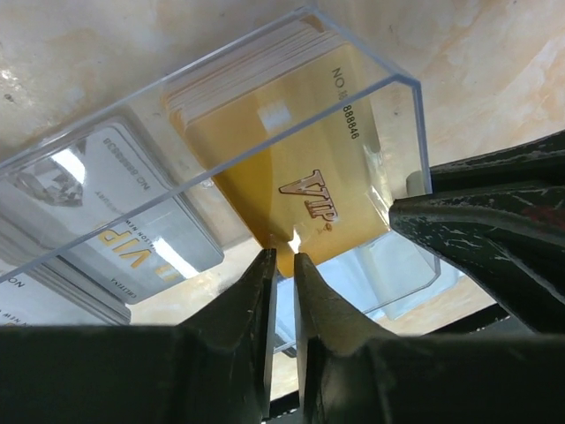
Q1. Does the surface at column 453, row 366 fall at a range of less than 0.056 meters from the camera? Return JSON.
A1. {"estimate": true}

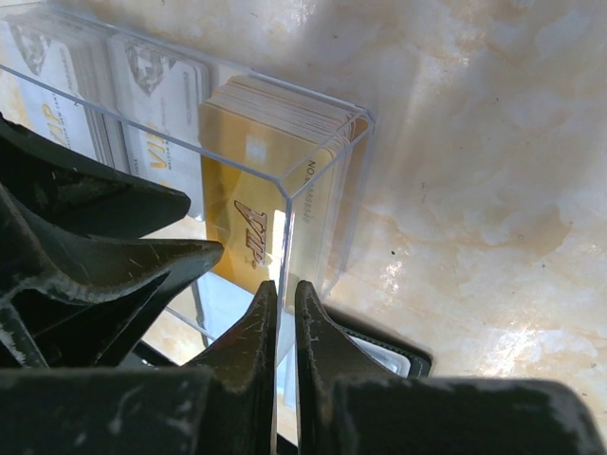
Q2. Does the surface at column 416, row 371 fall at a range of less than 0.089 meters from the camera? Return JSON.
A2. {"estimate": false}

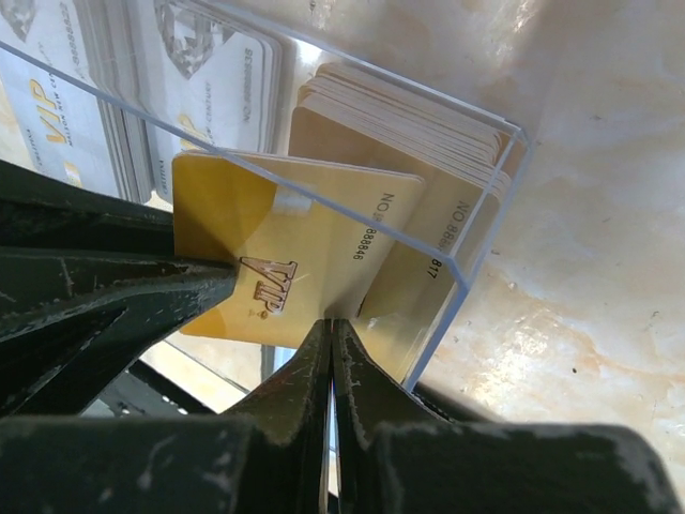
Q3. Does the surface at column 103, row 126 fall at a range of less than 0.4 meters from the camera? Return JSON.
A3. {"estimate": true}

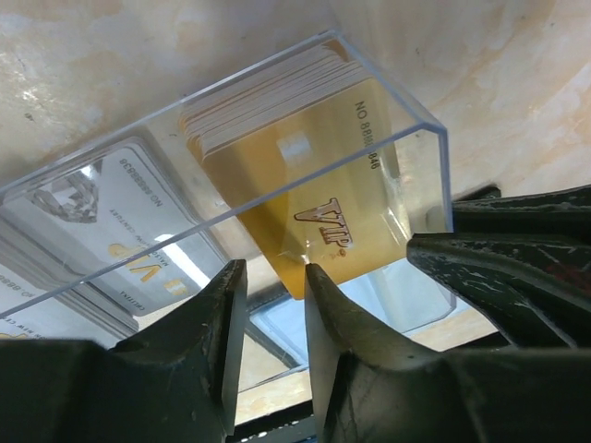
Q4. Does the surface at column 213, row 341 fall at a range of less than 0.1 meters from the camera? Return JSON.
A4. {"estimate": true}

